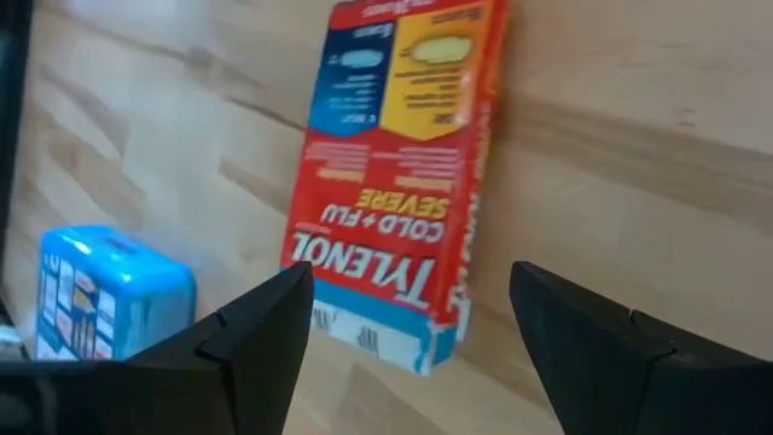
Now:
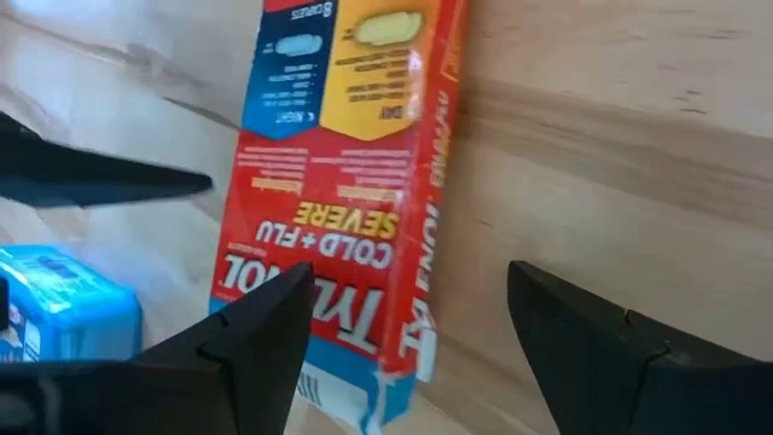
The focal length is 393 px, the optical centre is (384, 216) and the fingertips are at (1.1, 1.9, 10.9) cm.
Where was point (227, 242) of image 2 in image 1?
[295, 222]
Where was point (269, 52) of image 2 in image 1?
[334, 63]
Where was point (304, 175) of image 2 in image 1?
[366, 167]
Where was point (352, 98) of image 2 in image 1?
[408, 105]
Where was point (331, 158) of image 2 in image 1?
[390, 154]
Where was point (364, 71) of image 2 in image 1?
[419, 84]
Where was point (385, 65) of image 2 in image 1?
[438, 80]
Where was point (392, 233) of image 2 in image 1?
[443, 214]
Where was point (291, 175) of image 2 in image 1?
[354, 167]
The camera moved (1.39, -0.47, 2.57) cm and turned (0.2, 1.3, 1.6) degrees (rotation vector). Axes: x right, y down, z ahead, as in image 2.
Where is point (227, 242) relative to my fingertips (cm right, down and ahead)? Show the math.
Match in image 1: (295, 222)
Lens distortion: small
With the camera's turn undone = (295, 222) rotated by (-0.2, -1.3, -1.6) degrees = (286, 226)
Shift in x = 286 - 227 = 59 px
Pixels from centre = 286 - 384 = -98 px
Depth = (focal length × move right - pixels from centre × move ahead) / shift = (393 × 1.39 - (-98) × 2.57) / 59 = (546.27 - (-251.86)) / 59 = 798.13 / 59 = 13.5 cm
Right of the camera = (x - centre x) × depth / focal length = (227 - 384) × 13.5 / 393 = -5.4 cm
Down from the camera = (y - centre y) × depth / focal length = (242 - 216) × 13.5 / 393 = 0.9 cm
Offset = (right, down, depth) - fingertips = (-5.4, 0.9, 13.5) - (1.1, 1.9, 10.9) = (-6.5, -1.0, 2.6) cm
Between the fingers? no
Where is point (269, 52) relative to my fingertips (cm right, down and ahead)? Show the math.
Match in image 1: (334, 63)
Lens distortion: small
With the camera's turn undone = (334, 63) rotated by (-0.2, -1.3, -1.6) degrees = (321, 66)
Shift in x = 321 - 269 = 52 px
Pixels from centre = 321 - 384 = -63 px
Depth = (focal length × move right - pixels from centre × move ahead) / shift = (393 × 1.39 - (-63) × 2.57) / 52 = (546.27 - (-161.91)) / 52 = 708.18 / 52 = 13.6 cm
Right of the camera = (x - centre x) × depth / focal length = (269 - 384) × 13.6 / 393 = -4.0 cm
Down from the camera = (y - centre y) × depth / focal length = (52 - 216) × 13.6 / 393 = -5.7 cm
Offset = (right, down, depth) - fingertips = (-4.0, -5.7, 13.6) - (1.1, 1.9, 10.9) = (-5.1, -7.6, 2.7) cm
Between the fingers? no
